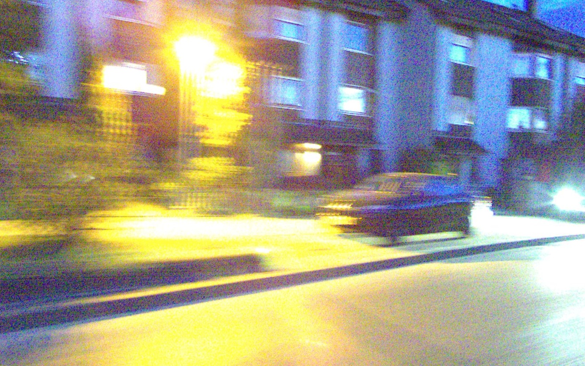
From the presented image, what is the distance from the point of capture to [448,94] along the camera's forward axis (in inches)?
781

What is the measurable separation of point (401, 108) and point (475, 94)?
3748 mm

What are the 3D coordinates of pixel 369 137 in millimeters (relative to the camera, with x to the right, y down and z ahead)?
(3264, -1846, 18632)

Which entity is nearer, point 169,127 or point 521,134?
point 169,127

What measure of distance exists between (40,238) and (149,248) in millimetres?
1511

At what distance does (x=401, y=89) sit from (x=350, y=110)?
345 cm

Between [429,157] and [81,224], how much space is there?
45.7ft

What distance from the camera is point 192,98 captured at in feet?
35.8

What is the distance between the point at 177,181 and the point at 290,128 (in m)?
6.36

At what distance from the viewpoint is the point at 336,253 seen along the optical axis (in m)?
7.50

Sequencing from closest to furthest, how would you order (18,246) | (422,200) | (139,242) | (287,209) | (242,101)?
(18,246) → (139,242) → (422,200) → (242,101) → (287,209)

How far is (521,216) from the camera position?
56.3ft

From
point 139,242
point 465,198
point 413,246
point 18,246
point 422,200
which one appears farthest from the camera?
point 465,198

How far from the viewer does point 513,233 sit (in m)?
11.5

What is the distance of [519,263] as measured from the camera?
838 centimetres

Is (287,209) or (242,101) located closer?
(242,101)

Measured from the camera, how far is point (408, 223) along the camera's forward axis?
362 inches

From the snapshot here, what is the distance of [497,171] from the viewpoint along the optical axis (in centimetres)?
2283

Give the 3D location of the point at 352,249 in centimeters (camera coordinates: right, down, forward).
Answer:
(110, 118, 803)

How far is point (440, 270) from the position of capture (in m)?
7.36

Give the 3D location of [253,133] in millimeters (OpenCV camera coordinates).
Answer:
(-1085, -1333, 11748)

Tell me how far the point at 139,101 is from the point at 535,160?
68.2 feet

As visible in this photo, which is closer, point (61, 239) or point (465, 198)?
point (61, 239)
